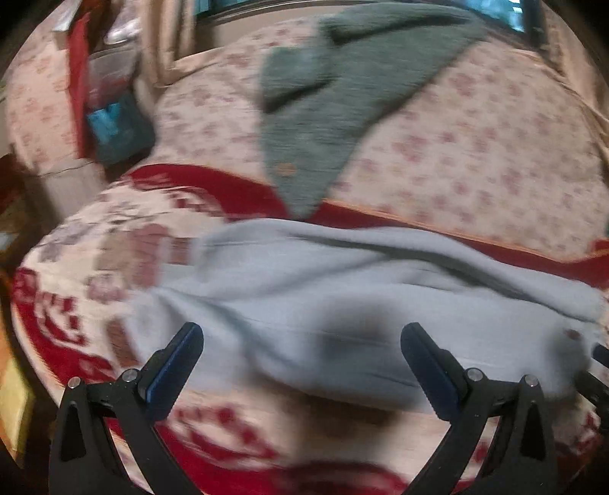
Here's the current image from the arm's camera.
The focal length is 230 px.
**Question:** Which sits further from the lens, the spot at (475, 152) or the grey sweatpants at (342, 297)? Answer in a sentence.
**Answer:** Of the grey sweatpants at (342, 297) and the spot at (475, 152), the one farther from the camera is the spot at (475, 152).

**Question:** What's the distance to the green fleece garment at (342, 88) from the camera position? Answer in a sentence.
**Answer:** The estimated depth of the green fleece garment at (342, 88) from the camera is 34 centimetres.

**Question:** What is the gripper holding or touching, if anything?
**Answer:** The gripper doesn't appear to be holding anything.

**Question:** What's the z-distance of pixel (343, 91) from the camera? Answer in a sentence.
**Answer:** In this image, the depth of pixel (343, 91) is roughly 34 centimetres.

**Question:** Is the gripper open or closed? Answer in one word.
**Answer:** Open

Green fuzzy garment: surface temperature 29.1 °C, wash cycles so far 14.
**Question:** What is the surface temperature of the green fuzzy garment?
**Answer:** 29.1 °C

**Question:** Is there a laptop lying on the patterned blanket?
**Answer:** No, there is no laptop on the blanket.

